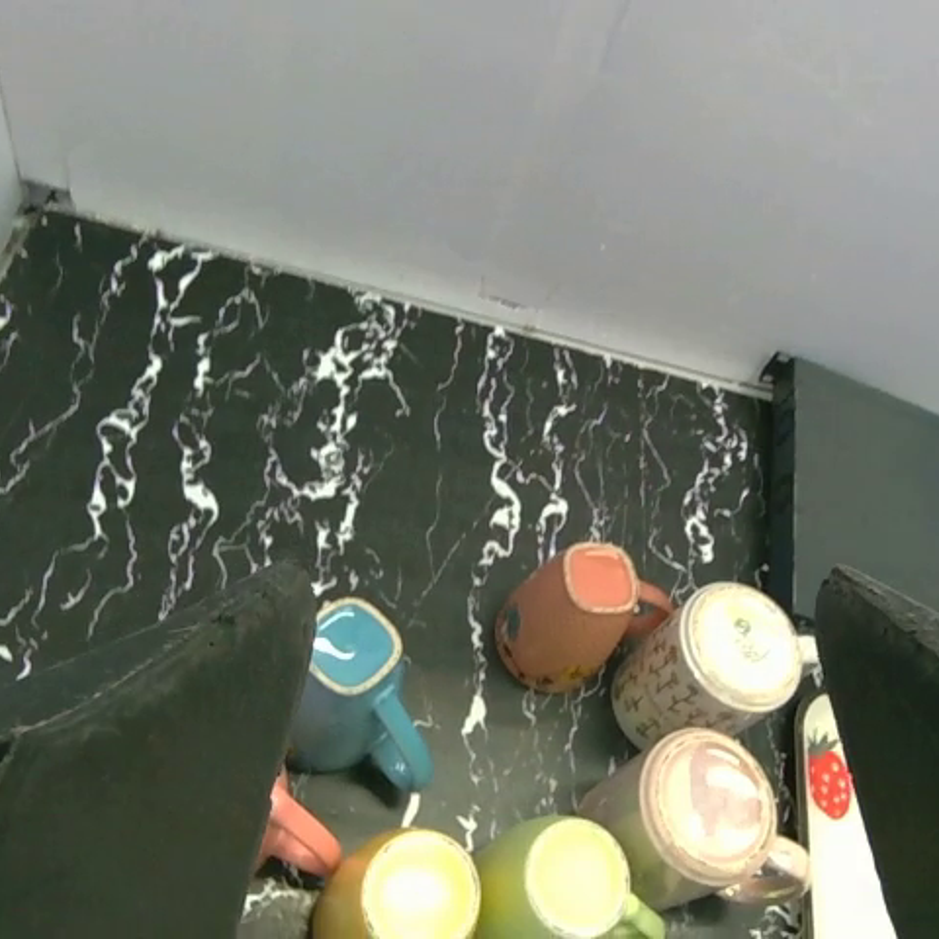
<question>If I poke the left side of the brown mug at (581, 605), as seen in the image, does it move closer to the dark blue mug at (351, 724)?</question>
<answer>No.</answer>
<question>From the camera's view, is it untrue that the green mug at (552, 869) is not to the left of the pink mug at (300, 840)?</question>
<answer>No.</answer>
<question>To place a cup beside the pink mug at (300, 840) on the side away from the green mug at (552, 869), should it go right or left of the pink mug at (300, 840) in the image?</question>
<answer>Left.</answer>
<question>Trimming the image from the top edge downward, which of the brown mug at (581, 605) or the green mug at (552, 869) stays visible longer?</question>
<answer>The green mug.</answer>
<question>In a swap of the brown mug at (581, 605) and the yellow mug at (403, 889), is the yellow mug at (403, 889)'s trip across the image toward the right or left?</question>
<answer>Right.</answer>
